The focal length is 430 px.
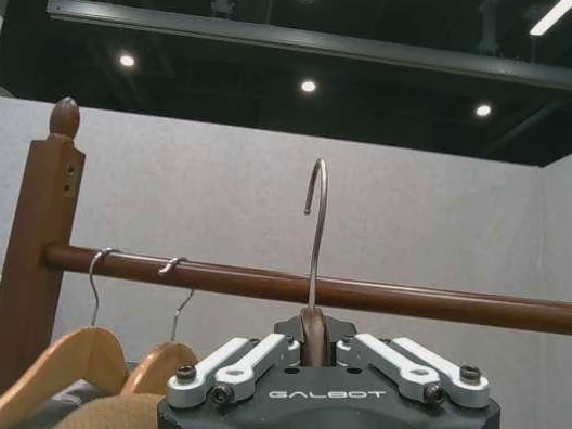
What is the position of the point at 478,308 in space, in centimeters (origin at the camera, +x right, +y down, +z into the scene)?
(14.8, 7.2, 32.1)

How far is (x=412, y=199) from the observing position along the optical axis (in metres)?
2.049

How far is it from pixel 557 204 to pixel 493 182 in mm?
311

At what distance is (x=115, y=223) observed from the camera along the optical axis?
6.458ft

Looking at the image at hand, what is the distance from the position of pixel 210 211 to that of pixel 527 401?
1696 millimetres

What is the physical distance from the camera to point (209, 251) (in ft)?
6.444

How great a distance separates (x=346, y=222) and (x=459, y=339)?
2.423 ft

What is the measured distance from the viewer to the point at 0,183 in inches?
75.90

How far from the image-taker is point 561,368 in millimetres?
1788

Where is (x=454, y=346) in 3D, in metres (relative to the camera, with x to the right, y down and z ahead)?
(0.760, 0.594, 1.881)

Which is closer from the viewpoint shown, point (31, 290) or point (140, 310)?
point (31, 290)

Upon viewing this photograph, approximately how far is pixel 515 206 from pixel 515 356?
72.1 cm

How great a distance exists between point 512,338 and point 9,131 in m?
2.500

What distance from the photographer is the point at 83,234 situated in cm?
195.0

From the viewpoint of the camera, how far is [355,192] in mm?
2046

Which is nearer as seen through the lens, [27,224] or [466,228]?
[27,224]

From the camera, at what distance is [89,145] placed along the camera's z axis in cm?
200.1

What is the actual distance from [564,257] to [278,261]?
1308 mm

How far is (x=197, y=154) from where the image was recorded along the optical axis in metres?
2.050

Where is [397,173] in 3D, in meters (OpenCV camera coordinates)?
(0.541, -0.196, 2.078)

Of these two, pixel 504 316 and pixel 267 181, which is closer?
pixel 504 316
